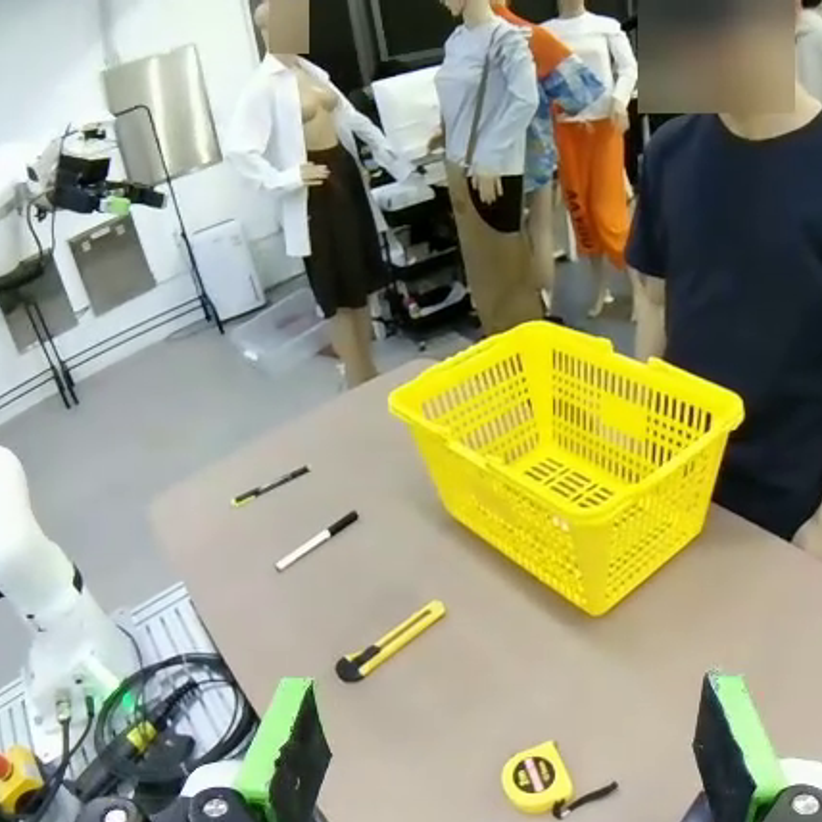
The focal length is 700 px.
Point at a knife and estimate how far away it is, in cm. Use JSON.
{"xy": [390, 640], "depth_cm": 76.1}
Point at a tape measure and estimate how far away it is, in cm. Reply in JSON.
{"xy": [536, 776], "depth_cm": 59.4}
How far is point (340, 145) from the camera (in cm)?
229.0
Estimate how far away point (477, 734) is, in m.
0.662
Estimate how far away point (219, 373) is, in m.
3.510
